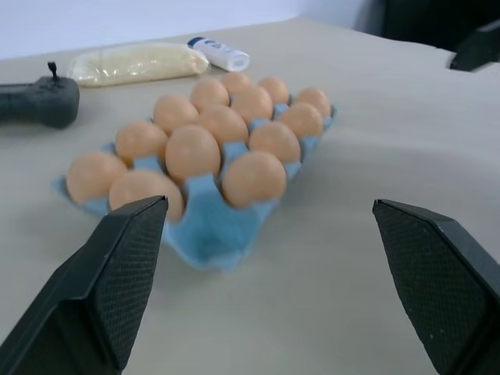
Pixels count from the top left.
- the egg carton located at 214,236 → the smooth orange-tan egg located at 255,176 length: 4.6 centimetres
